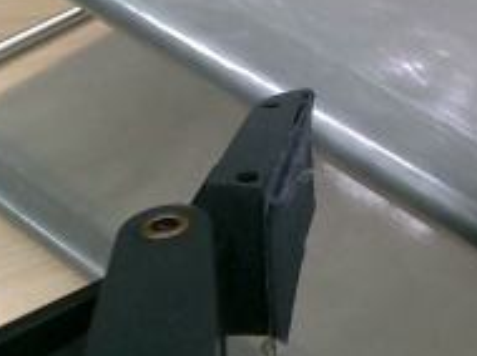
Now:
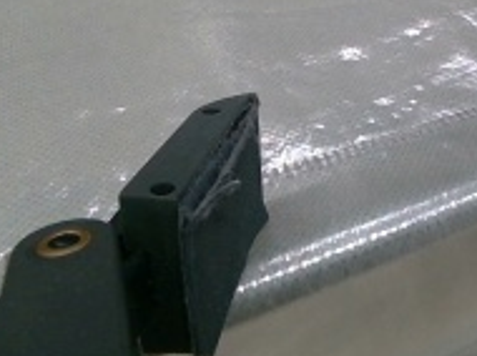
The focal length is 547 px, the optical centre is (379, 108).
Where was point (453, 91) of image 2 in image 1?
out of view
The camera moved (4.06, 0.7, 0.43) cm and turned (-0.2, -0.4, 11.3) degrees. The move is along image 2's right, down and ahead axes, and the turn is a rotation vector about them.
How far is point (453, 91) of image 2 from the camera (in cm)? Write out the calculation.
In image 1: out of view, so can't triangulate
Depth ≈ 20.3 cm
